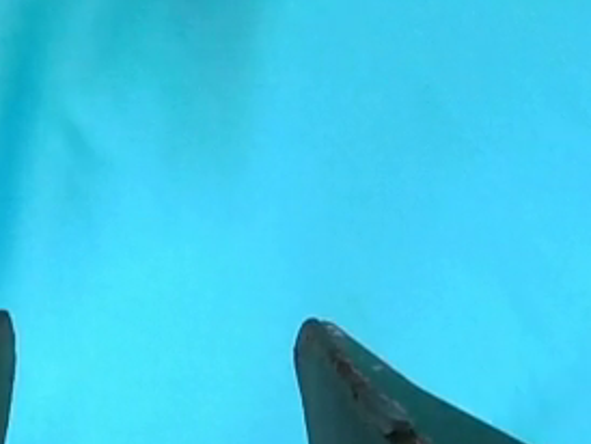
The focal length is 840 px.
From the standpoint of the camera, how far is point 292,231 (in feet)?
0.873

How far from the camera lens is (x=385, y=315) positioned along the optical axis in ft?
0.917

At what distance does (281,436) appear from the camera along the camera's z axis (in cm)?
28.9

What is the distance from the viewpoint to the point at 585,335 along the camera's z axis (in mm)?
290

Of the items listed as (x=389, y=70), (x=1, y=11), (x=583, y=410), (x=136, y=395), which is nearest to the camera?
(x=1, y=11)

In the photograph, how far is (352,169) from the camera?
0.861ft

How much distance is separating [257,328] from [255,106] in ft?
0.239

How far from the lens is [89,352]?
270 mm

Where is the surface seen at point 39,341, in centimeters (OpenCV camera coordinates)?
(-8.3, 3.9, 26.6)

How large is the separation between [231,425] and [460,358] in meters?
0.079

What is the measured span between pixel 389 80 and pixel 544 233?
7.1 centimetres

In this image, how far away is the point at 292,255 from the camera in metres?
0.269

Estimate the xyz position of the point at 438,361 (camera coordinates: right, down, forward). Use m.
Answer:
(0.046, 0.046, 0.287)

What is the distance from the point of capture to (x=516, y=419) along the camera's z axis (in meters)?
0.297

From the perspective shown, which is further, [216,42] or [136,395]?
[136,395]

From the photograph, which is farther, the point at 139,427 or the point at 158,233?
the point at 139,427

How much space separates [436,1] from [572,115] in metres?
0.055

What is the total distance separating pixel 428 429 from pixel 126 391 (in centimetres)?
19.7

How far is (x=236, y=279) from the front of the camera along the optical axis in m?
0.269

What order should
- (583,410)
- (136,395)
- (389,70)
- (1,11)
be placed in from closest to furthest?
(1,11), (389,70), (136,395), (583,410)

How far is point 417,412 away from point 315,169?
165 millimetres

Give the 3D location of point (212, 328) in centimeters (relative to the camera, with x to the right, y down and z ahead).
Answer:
(-2.7, 3.5, 27.3)

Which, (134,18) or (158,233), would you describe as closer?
(134,18)
